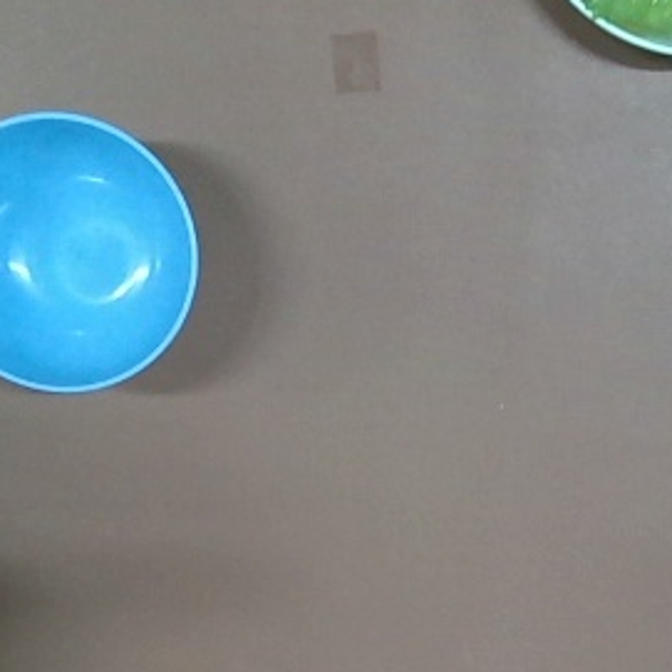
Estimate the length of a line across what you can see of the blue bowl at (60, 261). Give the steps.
True span ≈ 13.6 cm
Edge pixels: (58, 112), (58, 390)
Span in pixels = 390 - 112 = 278 px
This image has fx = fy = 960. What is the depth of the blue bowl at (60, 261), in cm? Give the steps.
Depth = focal length × true span / span in pixels = 960 × 13.6 / 278 = 47.0 cm
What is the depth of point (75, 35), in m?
0.500
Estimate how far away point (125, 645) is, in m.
0.569
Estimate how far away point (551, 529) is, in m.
0.564
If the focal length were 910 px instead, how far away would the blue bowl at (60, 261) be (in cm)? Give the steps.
Depth = focal length × true span / span in pixels = 910 × 13.6 / 278 = 44.5 cm
